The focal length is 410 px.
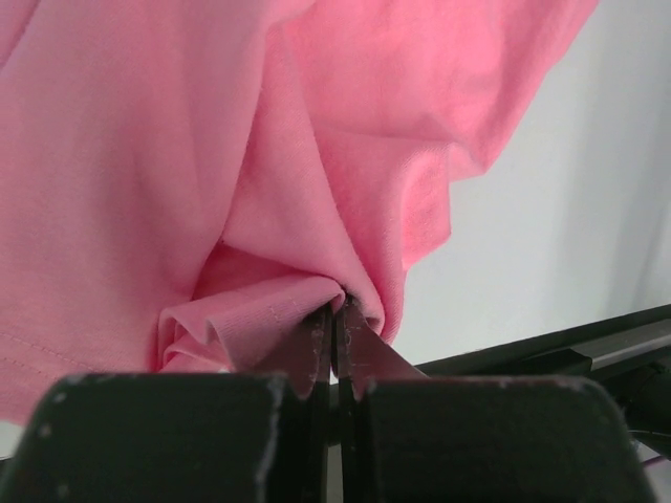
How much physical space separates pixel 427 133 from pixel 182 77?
0.10 meters

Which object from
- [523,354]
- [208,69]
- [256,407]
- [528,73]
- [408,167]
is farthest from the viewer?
[523,354]

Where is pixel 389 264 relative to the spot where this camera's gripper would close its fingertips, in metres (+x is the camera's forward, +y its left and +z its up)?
(0.005, -0.021, 0.012)

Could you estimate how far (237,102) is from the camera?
0.419 ft

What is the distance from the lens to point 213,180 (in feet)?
0.43

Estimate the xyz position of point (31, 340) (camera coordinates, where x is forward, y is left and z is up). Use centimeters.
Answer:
(12.8, 9.7, -2.9)

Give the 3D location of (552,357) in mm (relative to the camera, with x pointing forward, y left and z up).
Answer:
(295, -157, -79)

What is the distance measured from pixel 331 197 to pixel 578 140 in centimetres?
17.5

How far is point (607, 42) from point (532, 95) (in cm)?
7.2

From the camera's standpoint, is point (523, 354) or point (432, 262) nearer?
point (432, 262)

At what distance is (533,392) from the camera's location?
0.03 meters

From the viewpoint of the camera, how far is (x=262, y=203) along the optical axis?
0.13 m

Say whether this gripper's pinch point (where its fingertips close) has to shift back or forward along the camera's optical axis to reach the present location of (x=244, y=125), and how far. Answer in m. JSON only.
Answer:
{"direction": "back", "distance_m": 0.021}

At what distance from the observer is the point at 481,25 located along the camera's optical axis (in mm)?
180

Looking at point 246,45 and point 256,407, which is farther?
point 246,45

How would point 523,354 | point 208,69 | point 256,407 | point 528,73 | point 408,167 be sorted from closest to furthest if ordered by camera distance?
point 256,407 → point 208,69 → point 408,167 → point 528,73 → point 523,354

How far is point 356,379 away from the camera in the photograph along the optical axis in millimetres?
74

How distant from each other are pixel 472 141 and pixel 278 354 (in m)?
0.15

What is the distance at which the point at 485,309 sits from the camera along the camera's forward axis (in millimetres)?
240

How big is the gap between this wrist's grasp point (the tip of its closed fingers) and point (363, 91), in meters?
0.08

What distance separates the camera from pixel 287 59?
0.445 ft

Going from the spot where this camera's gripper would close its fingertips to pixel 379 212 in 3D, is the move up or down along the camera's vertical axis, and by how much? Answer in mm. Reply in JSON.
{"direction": "up", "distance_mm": 32}

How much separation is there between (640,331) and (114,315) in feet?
1.31

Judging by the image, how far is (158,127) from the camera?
13.0 centimetres

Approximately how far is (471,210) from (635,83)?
0.14 m

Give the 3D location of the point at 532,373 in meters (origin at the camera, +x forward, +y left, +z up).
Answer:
(0.278, -0.134, -0.085)

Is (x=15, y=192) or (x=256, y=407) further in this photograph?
(x=15, y=192)
